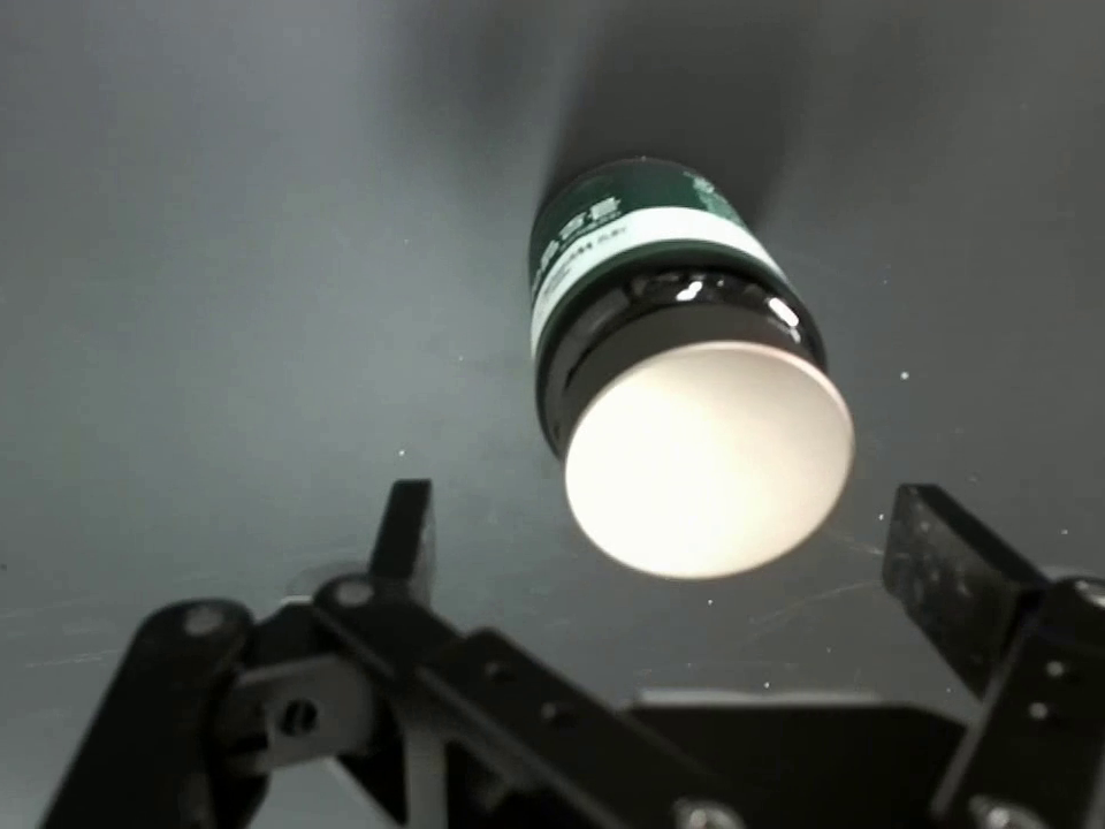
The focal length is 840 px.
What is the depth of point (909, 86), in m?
0.24
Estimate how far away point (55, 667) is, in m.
0.36
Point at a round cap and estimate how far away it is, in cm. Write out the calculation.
Position in the image: (711, 439)
Edges: (565, 459), (852, 459)
Size in pixels = 852 - 565 = 287 px
Real size ≈ 5.8 cm
Distance from the camera = focal length × real size / size in pixels = 840 × 5.8 / 287 = 17.0 cm
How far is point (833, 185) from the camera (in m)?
0.25
